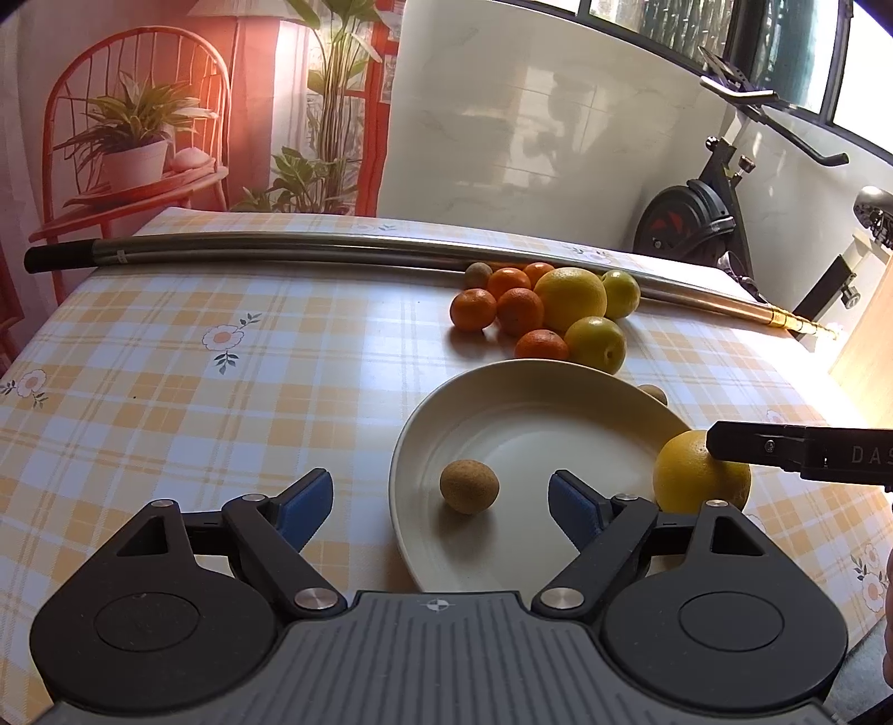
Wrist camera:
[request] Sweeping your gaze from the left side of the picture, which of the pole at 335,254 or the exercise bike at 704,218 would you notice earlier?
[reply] the pole
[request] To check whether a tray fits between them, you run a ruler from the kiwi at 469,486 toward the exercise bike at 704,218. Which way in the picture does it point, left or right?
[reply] right
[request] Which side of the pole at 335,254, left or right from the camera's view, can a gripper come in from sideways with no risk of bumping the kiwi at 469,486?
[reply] left
